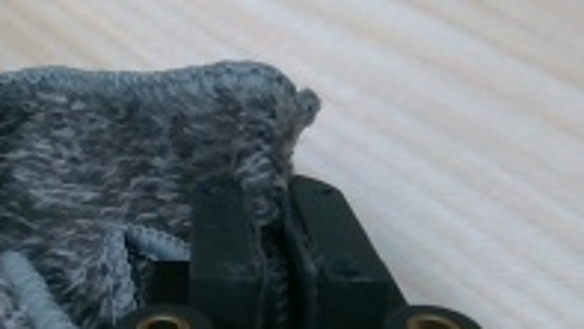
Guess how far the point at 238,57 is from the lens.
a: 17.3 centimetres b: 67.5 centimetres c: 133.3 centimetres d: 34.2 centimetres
a
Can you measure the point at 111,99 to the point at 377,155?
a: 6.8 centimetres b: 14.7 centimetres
a
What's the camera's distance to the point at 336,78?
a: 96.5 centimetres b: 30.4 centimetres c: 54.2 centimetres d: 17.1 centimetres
d
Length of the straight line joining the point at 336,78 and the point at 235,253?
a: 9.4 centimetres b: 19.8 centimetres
a
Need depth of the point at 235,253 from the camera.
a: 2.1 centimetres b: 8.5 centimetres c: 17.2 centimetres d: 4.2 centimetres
b
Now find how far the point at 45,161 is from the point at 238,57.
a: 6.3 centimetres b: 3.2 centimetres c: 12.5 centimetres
a
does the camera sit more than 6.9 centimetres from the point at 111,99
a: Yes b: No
a
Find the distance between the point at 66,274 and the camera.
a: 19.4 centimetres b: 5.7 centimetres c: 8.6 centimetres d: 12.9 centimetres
d
